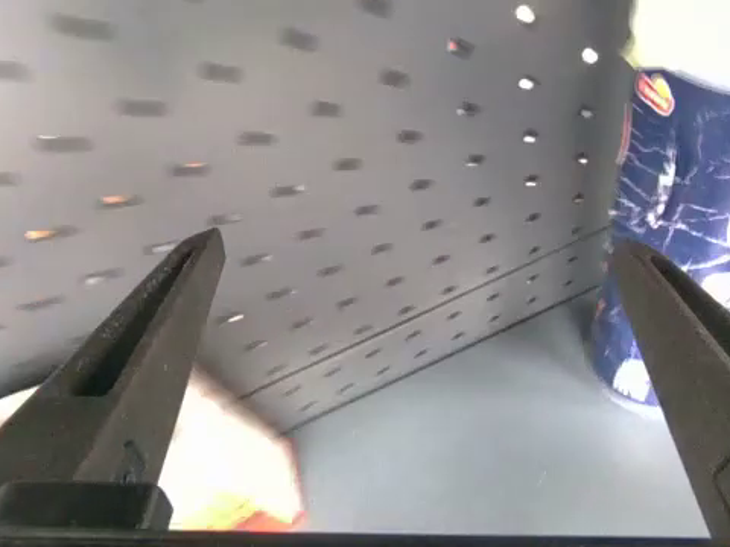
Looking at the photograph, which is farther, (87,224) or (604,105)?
(604,105)

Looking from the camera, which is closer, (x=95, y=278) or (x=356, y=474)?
(x=95, y=278)

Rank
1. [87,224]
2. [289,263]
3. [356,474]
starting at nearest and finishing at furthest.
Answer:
[87,224] → [289,263] → [356,474]

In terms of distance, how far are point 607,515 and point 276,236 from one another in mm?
207

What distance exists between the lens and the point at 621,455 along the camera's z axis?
0.257 meters

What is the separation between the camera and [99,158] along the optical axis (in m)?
0.157

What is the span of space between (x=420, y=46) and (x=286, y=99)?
0.048 meters

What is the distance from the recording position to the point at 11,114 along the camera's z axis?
0.140 metres

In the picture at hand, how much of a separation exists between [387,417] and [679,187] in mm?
203

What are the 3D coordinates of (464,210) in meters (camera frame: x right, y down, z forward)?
(0.046, -0.029, 0.231)

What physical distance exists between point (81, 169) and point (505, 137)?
0.513 feet

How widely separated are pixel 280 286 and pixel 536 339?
0.550 feet

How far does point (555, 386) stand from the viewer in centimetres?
28.7

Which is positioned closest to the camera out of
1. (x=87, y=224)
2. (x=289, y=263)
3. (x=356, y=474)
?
(x=87, y=224)

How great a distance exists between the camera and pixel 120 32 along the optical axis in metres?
0.136

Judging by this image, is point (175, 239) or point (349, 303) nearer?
point (175, 239)

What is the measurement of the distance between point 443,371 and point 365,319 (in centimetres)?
7.6

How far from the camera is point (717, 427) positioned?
8.5 cm

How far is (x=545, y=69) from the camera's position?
19.3 cm

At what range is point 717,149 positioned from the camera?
0.135m

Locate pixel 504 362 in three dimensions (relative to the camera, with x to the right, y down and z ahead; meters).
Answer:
(0.084, 0.054, 0.303)

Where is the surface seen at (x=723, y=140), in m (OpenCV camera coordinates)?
(0.095, -0.035, 0.132)

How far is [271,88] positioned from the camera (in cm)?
16.1
